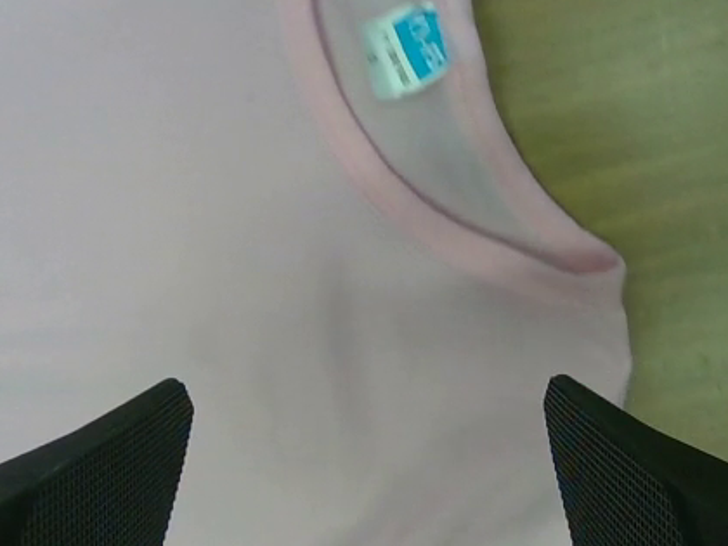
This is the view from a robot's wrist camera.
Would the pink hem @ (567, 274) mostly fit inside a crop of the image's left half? no
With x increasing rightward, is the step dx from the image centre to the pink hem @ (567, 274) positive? yes
